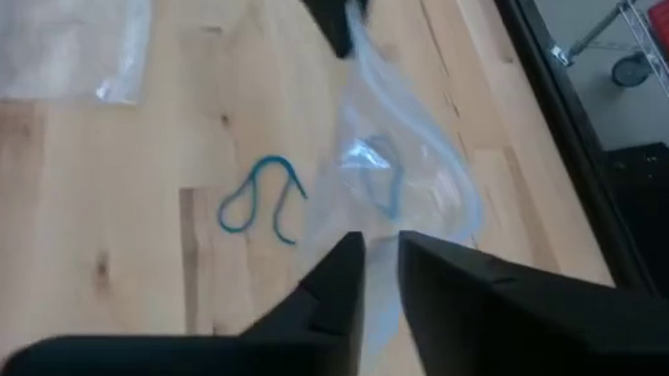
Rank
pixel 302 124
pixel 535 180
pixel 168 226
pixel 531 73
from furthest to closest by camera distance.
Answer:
pixel 531 73, pixel 535 180, pixel 302 124, pixel 168 226

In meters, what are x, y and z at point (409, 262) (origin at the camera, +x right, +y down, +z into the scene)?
(0.017, 0.017, 0.094)

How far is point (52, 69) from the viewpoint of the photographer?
1.064 ft

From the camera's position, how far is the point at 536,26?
1.496ft

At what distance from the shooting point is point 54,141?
303 mm

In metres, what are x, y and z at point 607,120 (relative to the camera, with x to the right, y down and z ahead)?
(0.997, -0.246, 1.501)

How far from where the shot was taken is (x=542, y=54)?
44.4 centimetres

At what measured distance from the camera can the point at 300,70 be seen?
380mm

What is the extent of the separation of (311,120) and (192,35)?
0.13 meters

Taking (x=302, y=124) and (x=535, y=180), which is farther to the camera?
(x=535, y=180)

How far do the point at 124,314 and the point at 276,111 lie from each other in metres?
0.19

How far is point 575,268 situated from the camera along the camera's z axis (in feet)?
1.21

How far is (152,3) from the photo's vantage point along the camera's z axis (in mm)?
370

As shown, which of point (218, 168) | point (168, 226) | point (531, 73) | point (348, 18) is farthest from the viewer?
point (531, 73)

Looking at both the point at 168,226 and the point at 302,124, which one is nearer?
the point at 168,226

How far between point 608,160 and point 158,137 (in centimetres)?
63.9

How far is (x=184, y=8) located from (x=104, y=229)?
0.697ft

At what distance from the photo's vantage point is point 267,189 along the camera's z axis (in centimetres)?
32.7

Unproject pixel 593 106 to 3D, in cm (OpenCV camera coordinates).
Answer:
(95.6, -30.2, 151.8)

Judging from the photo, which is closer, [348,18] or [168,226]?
[348,18]

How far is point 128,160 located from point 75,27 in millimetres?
133

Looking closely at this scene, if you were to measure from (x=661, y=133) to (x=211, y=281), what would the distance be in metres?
1.83

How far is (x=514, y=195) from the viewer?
1.255 ft
